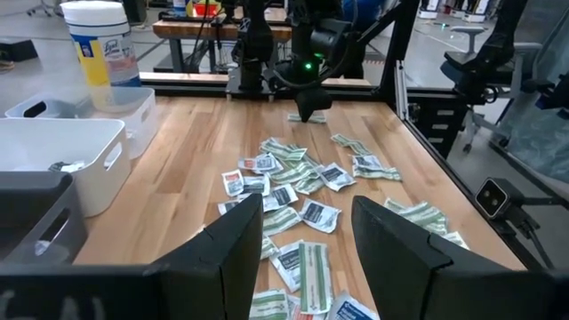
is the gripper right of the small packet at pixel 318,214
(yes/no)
No

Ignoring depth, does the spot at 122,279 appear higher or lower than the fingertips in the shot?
Lower

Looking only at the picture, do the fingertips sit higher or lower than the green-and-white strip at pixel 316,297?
Higher

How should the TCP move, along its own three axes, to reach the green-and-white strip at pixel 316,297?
2.2 centimetres to the right, then 18.0 centimetres down, then 13.8 centimetres forward

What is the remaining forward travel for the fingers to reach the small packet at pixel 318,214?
Roughly 25.9 centimetres

